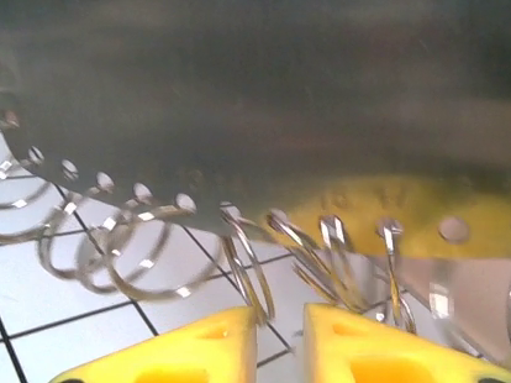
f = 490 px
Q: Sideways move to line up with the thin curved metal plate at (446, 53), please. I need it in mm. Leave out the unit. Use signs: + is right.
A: 22
